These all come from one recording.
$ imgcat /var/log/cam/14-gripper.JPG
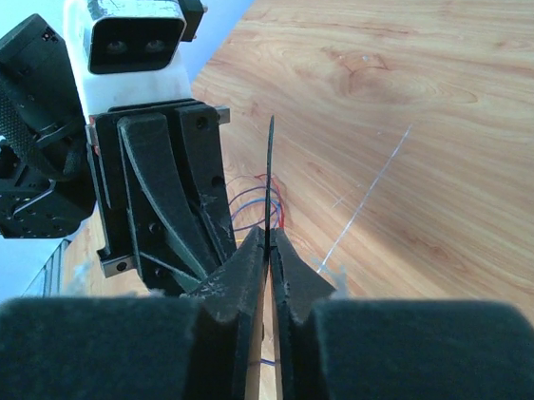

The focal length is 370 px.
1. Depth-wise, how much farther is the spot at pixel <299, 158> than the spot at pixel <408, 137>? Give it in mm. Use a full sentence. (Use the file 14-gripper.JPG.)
The additional distance from the camera to the spot at pixel <299, 158>, beyond the spot at pixel <408, 137>, is 85 millimeters.
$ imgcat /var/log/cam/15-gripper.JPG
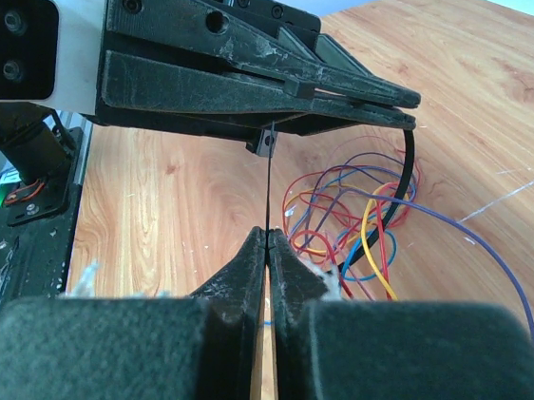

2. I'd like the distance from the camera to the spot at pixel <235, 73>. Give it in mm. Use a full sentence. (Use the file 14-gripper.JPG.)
The z-distance from the camera to the spot at pixel <235, 73> is 610 millimeters.
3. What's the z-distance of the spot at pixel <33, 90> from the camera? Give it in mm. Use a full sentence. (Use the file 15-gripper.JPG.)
By my estimate, the spot at pixel <33, 90> is 131 millimeters from the camera.
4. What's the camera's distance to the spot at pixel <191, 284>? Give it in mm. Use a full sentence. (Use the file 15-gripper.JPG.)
The estimated depth of the spot at pixel <191, 284> from the camera is 329 millimeters.
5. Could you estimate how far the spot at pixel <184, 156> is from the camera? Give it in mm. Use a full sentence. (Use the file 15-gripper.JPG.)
Measured from the camera, the spot at pixel <184, 156> is 470 millimeters away.
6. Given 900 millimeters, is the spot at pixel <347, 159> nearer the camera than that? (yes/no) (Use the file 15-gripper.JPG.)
Yes.
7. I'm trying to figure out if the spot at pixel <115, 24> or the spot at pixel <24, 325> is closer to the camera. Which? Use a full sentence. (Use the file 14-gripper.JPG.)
When the spot at pixel <115, 24> and the spot at pixel <24, 325> are compared by distance to the camera, the closer is the spot at pixel <24, 325>.
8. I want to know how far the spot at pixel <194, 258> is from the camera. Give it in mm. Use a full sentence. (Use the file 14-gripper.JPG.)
The depth of the spot at pixel <194, 258> is 177 millimeters.
